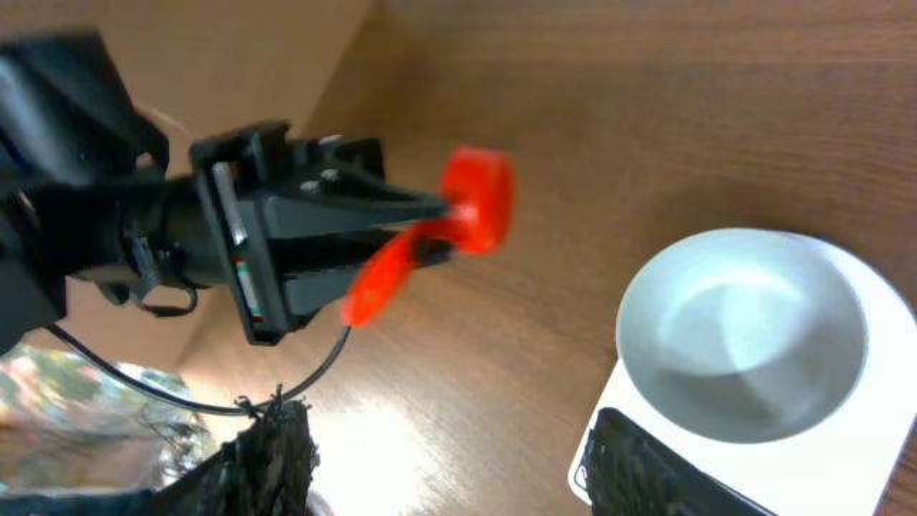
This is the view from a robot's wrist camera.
Is the gripper currently to the right of the white scale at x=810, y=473, so that it must move left?
(A) Yes
(B) No
(B) No
up or down, gripper frame, gripper line to the white scale, how far
(A) down 0.14 meters
(B) up 0.14 meters
(A) down 0.14 meters
Fingertips to the bowl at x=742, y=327, what's the distance?
(A) 0.17 meters
(B) 0.26 meters
(B) 0.26 meters
How far should the end effector advance along its axis to be level with the orange-red scoop?
(A) 0.27 meters
(B) 0.14 meters
(C) 0.08 meters
(B) 0.14 meters
